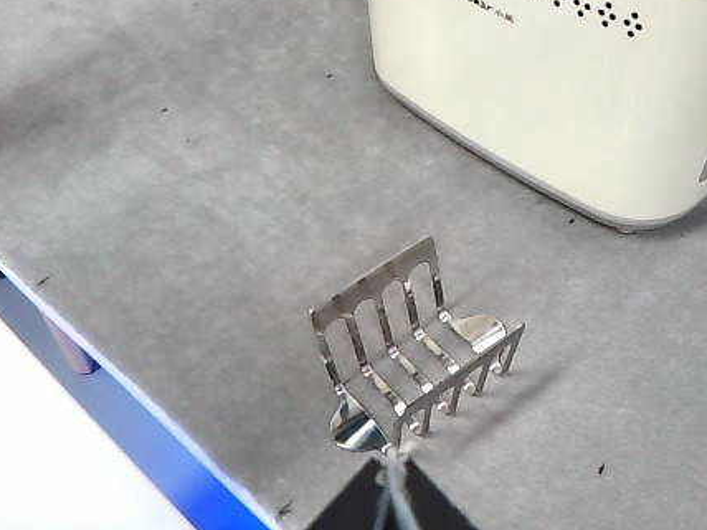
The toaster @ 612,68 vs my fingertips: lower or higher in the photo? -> Higher.
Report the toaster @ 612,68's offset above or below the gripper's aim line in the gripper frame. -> Up 60 mm.
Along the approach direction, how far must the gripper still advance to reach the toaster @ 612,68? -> About 270 mm.
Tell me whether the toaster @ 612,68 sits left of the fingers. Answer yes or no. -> No
